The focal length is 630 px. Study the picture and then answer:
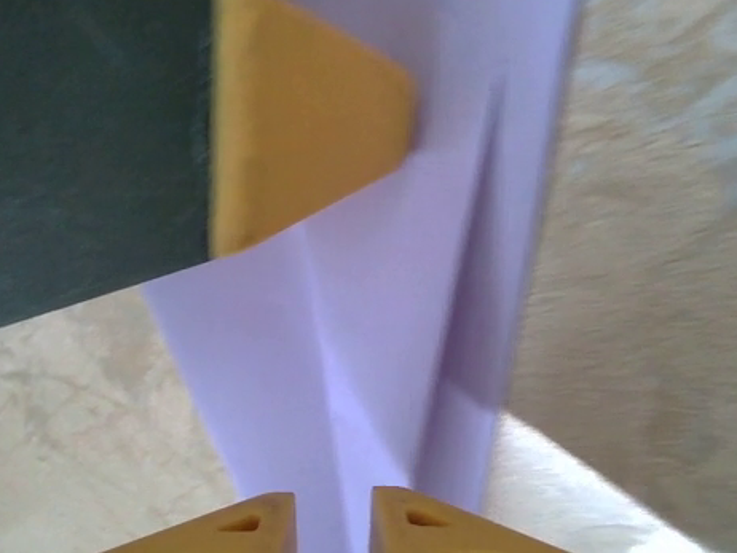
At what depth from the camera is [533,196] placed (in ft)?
0.331

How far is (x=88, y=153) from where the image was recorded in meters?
0.076

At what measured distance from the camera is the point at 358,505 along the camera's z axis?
0.135m

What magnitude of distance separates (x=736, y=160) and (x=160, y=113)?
0.242ft

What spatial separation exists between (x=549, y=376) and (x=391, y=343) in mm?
31

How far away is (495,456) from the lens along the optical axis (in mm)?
113

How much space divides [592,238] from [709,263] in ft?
0.052

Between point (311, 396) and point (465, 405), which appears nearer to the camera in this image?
point (465, 405)

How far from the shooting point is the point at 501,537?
0.075 meters

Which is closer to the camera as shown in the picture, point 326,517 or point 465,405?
point 465,405

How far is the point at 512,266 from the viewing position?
10.5 centimetres

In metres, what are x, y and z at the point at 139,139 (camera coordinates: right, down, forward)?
(-0.028, -0.017, 0.076)

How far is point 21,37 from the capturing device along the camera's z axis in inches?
2.74

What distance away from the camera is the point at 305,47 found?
0.082 meters

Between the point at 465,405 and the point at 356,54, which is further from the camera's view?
the point at 465,405

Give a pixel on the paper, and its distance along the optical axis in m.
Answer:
[383,295], 0.122 m

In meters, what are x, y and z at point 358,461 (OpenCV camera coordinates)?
(-0.002, 0.039, 0.133)

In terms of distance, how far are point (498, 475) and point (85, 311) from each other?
0.454ft
